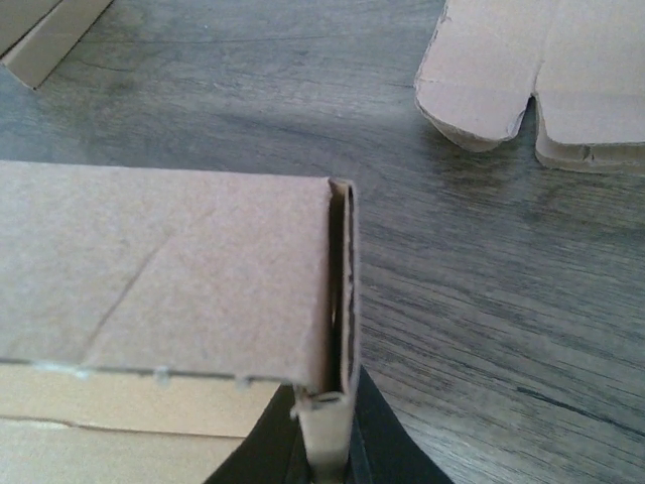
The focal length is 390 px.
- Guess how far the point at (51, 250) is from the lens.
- 8.8 cm
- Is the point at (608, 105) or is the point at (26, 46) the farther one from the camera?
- the point at (26, 46)
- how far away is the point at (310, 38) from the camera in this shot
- 27.8 cm
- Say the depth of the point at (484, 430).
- 15.6 cm
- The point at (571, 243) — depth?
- 17.0 cm
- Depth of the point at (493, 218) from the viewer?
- 18.6 cm
